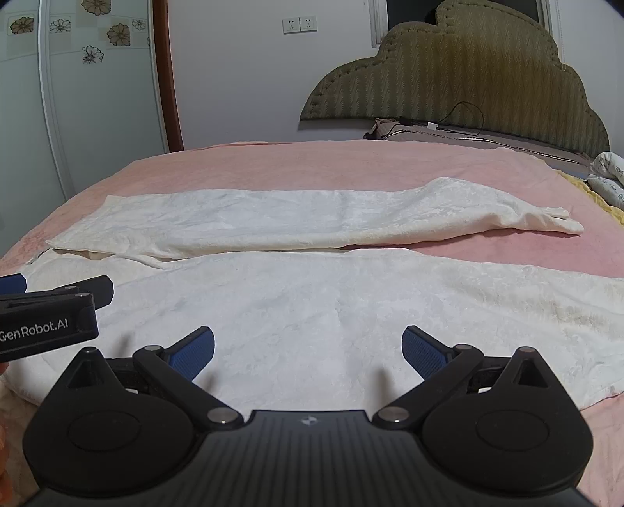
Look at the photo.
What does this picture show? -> A black gripper with blue pads is held in front of a bed in a bedroom, with white fabric partly folded over a pink cover.
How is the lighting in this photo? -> The room is evenly lit with soft, fairly muted light.
How far is the green padded headboard at x=468, y=66 from where the picture was taken? -> It's about 0.997 m away.
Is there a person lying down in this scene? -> No, nobody is lying there.
